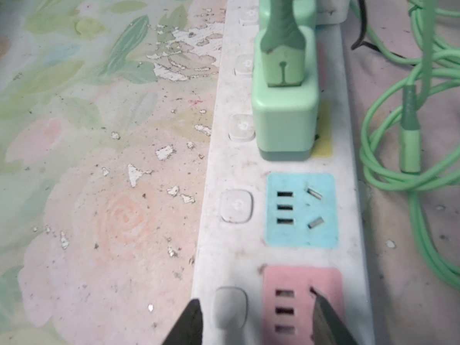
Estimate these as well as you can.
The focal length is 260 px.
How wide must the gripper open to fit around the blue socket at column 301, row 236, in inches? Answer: About 1.3 in.
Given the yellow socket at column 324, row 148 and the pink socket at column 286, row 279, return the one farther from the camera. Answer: The yellow socket.
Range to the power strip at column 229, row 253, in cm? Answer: About 12.1 cm.
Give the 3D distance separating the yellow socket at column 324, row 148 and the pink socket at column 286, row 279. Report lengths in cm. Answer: About 6.3 cm.
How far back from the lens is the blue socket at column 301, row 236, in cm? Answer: About 12.1 cm.
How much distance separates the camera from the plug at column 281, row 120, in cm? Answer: About 10.4 cm.
